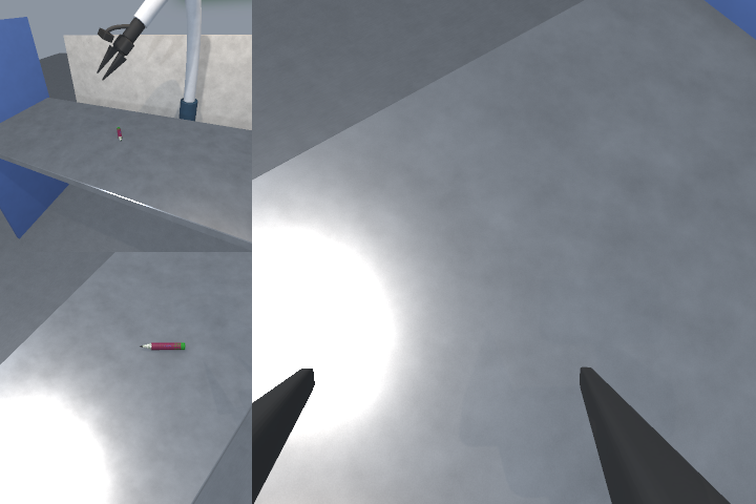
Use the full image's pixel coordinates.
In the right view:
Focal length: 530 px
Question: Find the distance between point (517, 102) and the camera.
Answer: 0.516 meters.

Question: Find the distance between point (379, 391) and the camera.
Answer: 0.372 meters.

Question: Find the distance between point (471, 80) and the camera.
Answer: 0.519 meters.

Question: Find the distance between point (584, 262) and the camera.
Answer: 0.447 meters.

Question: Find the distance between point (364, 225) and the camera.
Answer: 0.428 meters.

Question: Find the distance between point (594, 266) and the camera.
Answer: 0.446 meters.

